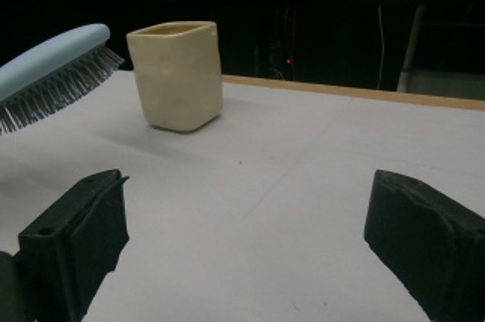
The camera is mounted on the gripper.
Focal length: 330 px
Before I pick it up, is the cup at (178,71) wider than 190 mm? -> no
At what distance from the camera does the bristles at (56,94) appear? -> approx. 245 mm
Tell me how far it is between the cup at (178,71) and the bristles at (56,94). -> approx. 129 mm
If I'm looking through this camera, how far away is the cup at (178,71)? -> approx. 334 mm
